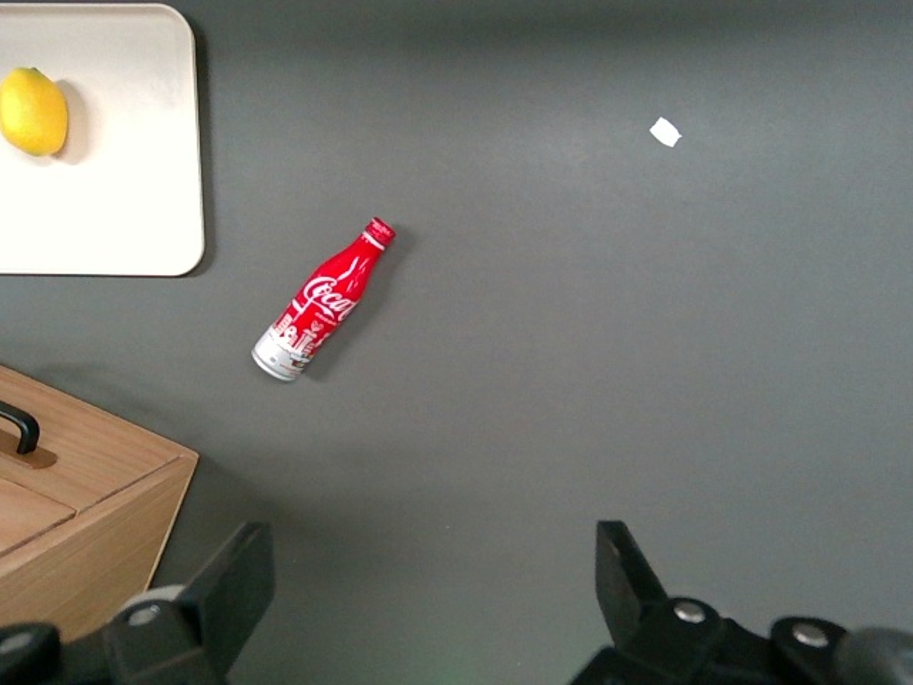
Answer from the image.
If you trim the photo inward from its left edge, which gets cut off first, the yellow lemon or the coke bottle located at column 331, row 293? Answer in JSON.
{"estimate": "the yellow lemon"}

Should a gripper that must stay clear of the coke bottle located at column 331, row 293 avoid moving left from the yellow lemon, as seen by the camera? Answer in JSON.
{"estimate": "no"}

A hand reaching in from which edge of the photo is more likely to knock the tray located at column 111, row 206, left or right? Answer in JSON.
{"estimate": "left"}

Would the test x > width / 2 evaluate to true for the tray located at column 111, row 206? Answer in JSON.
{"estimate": "no"}

